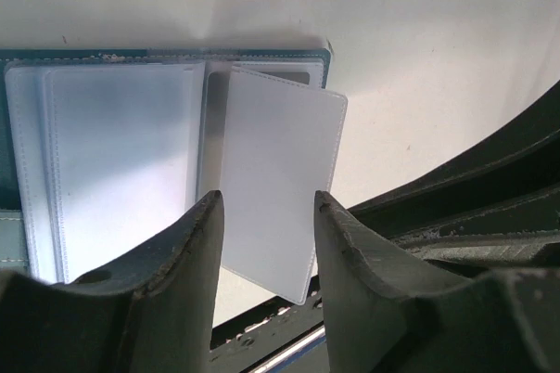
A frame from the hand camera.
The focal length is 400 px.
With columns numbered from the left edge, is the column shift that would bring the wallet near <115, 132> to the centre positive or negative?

Positive

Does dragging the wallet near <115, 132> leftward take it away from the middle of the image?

Yes

